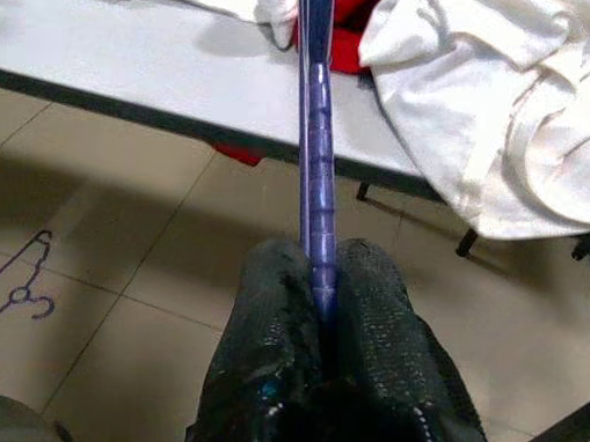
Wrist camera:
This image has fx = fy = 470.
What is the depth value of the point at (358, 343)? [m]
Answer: 0.063m.
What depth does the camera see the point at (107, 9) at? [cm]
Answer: 37.8cm.
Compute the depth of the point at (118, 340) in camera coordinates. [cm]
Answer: 94.5cm.
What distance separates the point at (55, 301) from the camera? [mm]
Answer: 998mm.
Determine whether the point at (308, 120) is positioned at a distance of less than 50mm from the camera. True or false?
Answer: False.
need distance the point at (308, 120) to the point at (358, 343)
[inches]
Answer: 2.5in.
